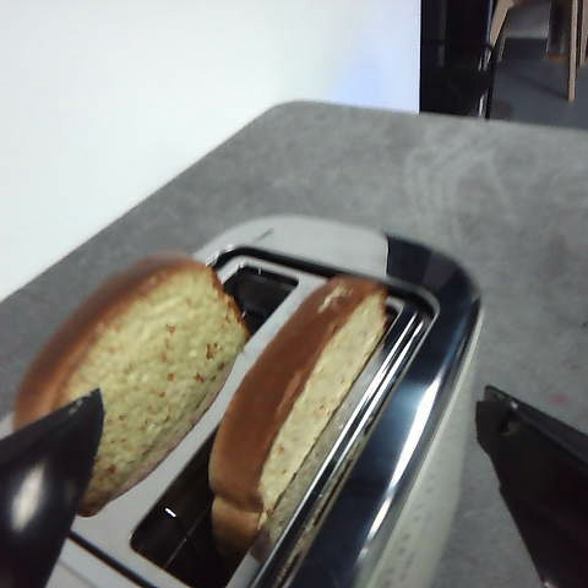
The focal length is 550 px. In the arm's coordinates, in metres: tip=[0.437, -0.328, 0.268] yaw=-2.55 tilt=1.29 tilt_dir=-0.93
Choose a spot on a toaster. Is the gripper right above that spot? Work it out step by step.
Toaster: pixel (431, 369)
Spot straight below the gripper: (325, 550)
Gap right in the image ≈ 0.046 m
Gap up in the image ≈ 0.072 m
Image right, in the arm's axes = (cos(yaw), sin(yaw)) = (cos(-2.55), sin(-2.55)) = (-0.830, -0.558)
Image up, in the arm's axes = (-sin(yaw), cos(yaw)) = (0.558, -0.830)
Move = gap right × image right + gap up × image up = 0.046 × (-0.830, -0.558) + 0.072 × (0.558, -0.830) = (0.002, -0.085) m
Target = tip + move = (0.437, -0.328) + (0.002, -0.085) = (0.439, -0.413) m
Length of the move = √(0.002² + (-0.085)²) = 0.085 m
Lined up (within 0.02 m)? 0.085 ≥ 0.02, so no
